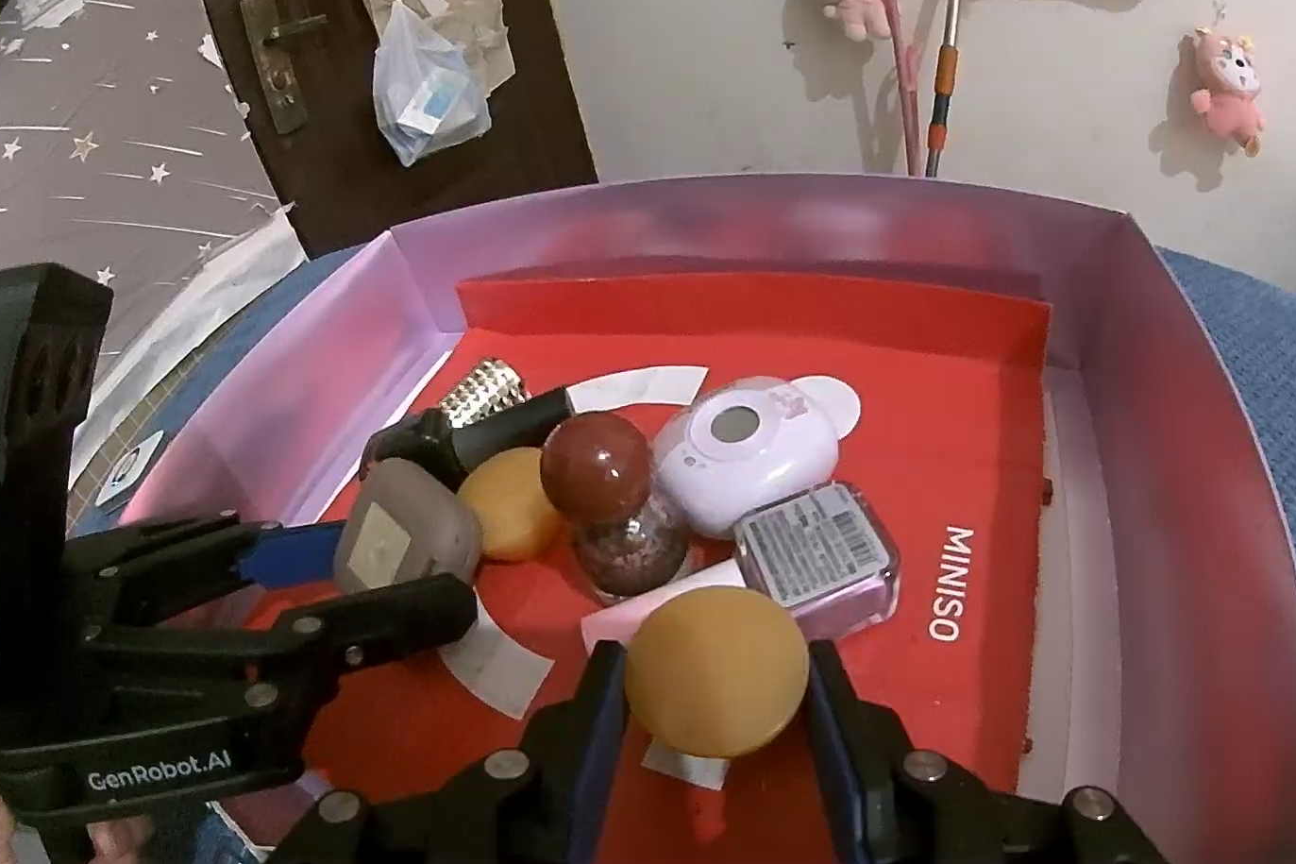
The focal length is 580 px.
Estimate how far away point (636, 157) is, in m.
1.240
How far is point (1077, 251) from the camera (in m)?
0.147
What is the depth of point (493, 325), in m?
0.257
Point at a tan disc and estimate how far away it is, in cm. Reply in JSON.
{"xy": [718, 666], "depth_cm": 11.2}
